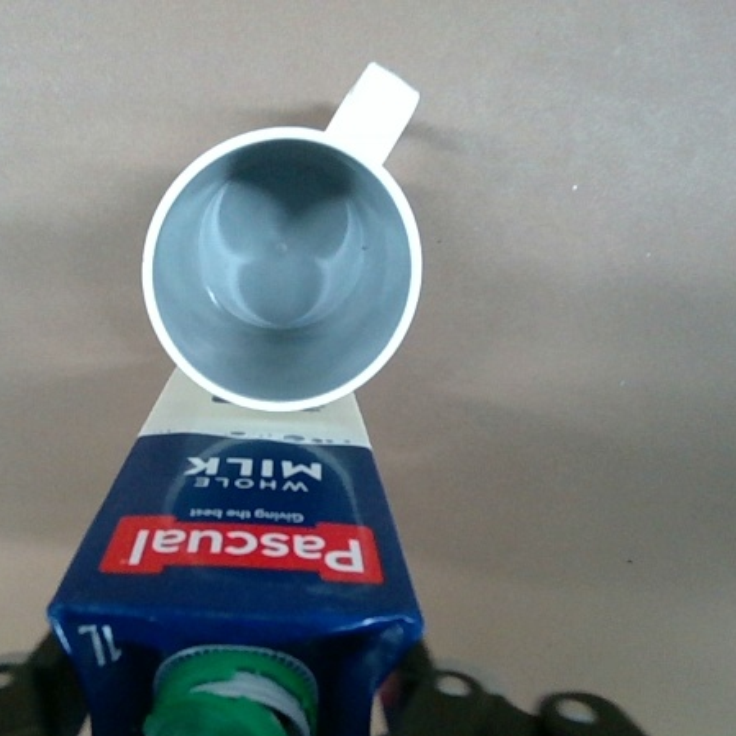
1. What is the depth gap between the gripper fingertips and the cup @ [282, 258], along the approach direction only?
Approx. 12.3 centimetres.
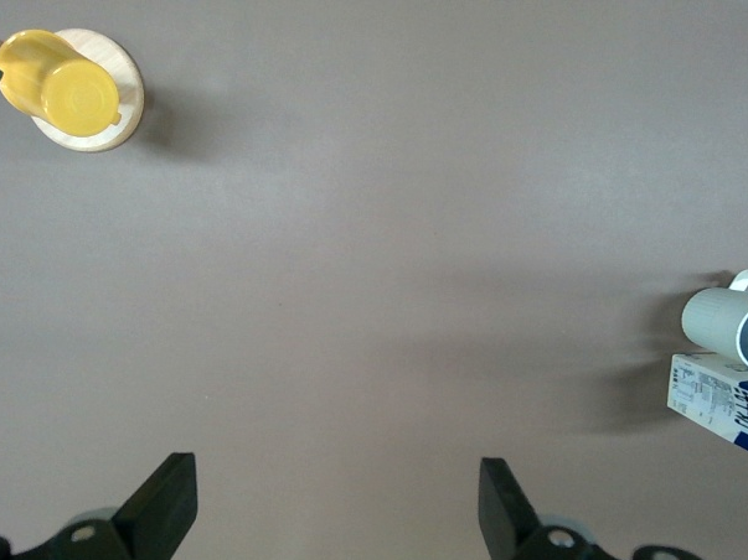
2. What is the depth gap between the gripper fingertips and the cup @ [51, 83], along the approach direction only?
Approx. 25.7 centimetres.
